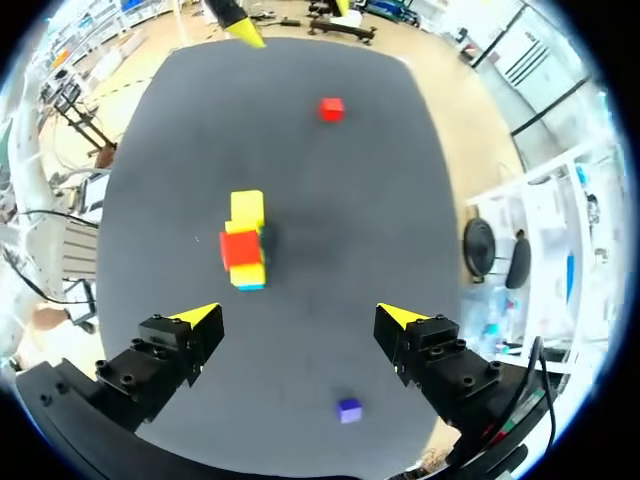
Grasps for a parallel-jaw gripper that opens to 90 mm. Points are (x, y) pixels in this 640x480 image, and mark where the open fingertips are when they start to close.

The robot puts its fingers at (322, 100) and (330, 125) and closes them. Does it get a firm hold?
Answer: Yes

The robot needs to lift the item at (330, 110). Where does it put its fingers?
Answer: [[315, 112], [343, 113]]

